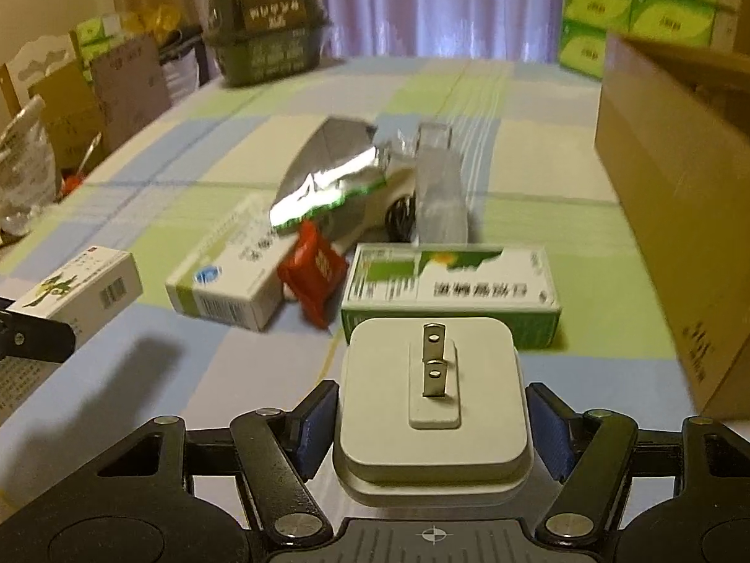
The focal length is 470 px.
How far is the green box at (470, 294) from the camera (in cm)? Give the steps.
Real size ≈ 11.5 cm
Endpoints: (343, 288), (557, 299)
Size in the image = √((557 - 343)² + (299 - 288)²) = 214 px
Distance = focal length · real size / size in the image = 470 · 11.5 / 214 = 25.3 cm
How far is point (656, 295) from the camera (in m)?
0.286
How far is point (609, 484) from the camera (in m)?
0.067
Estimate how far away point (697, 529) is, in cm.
5.1
